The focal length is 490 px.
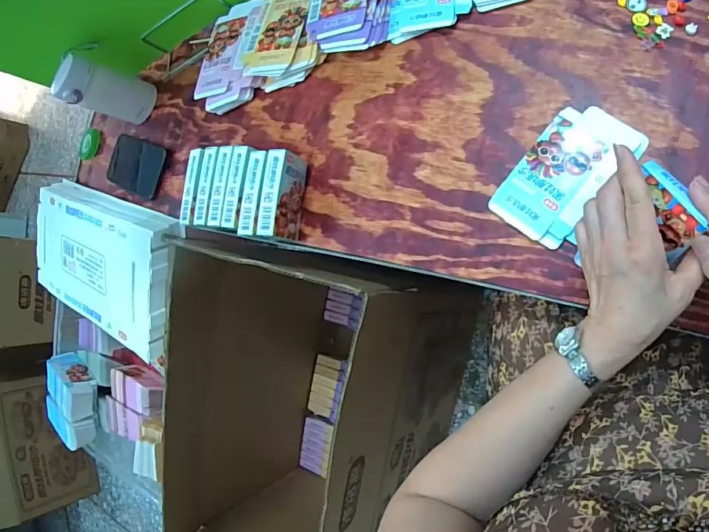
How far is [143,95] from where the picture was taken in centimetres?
74.9

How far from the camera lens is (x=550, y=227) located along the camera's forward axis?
43.3 cm

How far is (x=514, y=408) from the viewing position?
325mm

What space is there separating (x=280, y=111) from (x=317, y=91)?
5.7 centimetres

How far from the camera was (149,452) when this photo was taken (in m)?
0.709

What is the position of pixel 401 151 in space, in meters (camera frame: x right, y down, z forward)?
(0.046, -0.124, 0.522)

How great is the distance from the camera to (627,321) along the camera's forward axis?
0.296 m

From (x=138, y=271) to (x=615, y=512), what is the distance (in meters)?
0.652

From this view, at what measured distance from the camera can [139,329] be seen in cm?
66.8

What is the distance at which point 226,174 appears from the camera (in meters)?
0.548

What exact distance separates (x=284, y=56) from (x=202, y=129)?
16.9 centimetres

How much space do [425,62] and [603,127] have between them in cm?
21.5

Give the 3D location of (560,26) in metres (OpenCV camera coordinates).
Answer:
(0.200, -0.272, 0.455)

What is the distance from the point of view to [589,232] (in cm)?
33.5

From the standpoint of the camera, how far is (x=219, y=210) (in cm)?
54.7

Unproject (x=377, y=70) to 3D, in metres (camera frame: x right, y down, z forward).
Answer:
(0.011, -0.230, 0.547)
